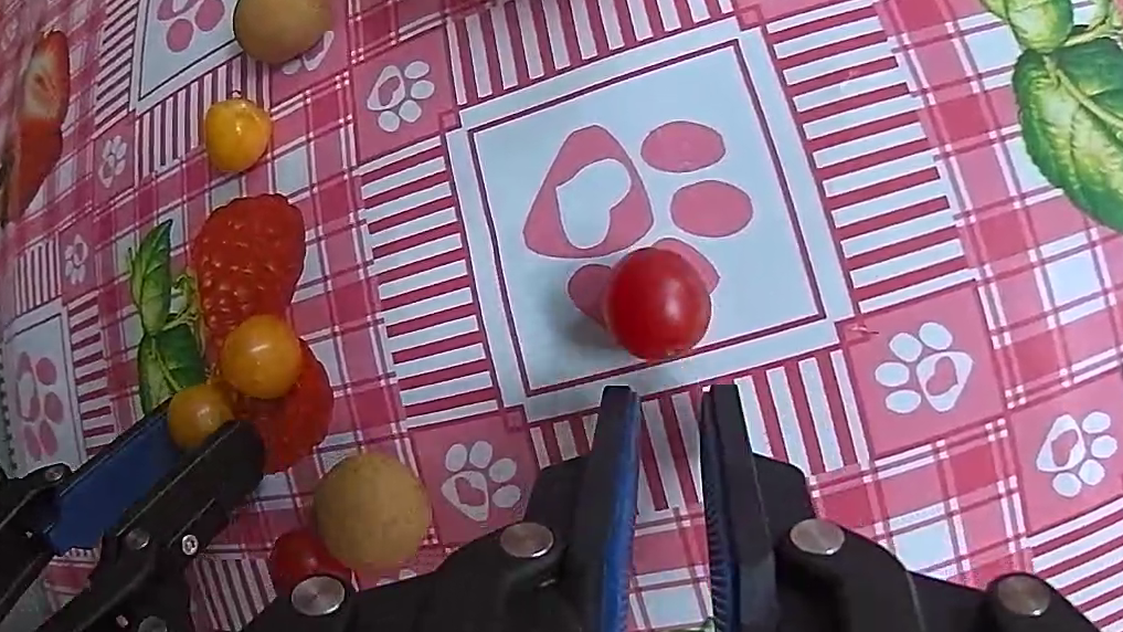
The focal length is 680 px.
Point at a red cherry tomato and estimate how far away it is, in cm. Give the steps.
Position in the image: (657, 304)
Endpoints: (657, 245), (657, 364)
Size in pixels = 364 - 245 = 119 px
Actual size: about 2.3 cm
Depth = focal length * actual size / size in pixels = 680 * 2.3 / 119 = 13.1 cm
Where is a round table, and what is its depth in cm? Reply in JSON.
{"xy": [959, 37], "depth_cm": 13.6}
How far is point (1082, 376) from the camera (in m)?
0.12
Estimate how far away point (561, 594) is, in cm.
7.2
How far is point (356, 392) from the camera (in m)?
0.15
